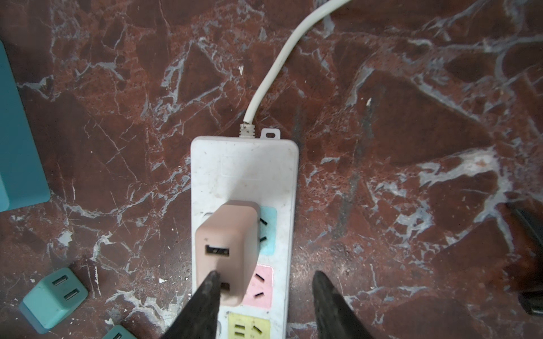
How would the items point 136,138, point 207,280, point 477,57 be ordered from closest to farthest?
point 207,280, point 477,57, point 136,138

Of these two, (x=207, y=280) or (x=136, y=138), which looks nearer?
(x=207, y=280)

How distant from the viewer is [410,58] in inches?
5.37

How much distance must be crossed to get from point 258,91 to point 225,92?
1.15 inches

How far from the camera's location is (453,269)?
0.15m

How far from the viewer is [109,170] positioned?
18.9 cm

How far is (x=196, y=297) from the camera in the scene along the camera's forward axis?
76 mm

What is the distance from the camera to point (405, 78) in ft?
0.45

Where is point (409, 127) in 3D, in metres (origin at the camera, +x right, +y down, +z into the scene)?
(0.108, -0.030, 0.142)

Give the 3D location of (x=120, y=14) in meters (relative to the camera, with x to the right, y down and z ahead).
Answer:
(-0.125, -0.128, 0.167)

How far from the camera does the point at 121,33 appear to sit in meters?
0.17

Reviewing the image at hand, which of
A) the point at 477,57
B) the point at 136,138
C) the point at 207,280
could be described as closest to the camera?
the point at 207,280

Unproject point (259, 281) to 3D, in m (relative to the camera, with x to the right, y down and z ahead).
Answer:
(-0.003, 0.078, 0.145)

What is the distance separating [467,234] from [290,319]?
0.16 meters

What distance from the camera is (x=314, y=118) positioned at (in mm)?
152

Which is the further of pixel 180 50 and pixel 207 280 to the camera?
pixel 180 50

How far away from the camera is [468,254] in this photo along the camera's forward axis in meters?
0.15

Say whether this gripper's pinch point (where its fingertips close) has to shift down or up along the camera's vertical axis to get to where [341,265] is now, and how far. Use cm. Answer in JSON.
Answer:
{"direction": "down", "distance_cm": 2.6}

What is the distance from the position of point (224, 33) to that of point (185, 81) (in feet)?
0.16

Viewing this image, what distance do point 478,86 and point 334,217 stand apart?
0.13 m

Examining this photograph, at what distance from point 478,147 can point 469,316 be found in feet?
0.41

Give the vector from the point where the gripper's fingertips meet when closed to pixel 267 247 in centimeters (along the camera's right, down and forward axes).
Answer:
(0.4, 0.2, 4.6)

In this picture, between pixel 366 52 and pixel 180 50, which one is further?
pixel 180 50

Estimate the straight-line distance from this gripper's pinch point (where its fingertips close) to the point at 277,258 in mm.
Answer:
48

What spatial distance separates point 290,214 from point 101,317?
25.3cm

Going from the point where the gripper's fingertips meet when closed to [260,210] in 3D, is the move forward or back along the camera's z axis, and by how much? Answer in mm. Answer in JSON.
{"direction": "forward", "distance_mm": 43}

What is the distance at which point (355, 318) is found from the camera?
0.07 metres
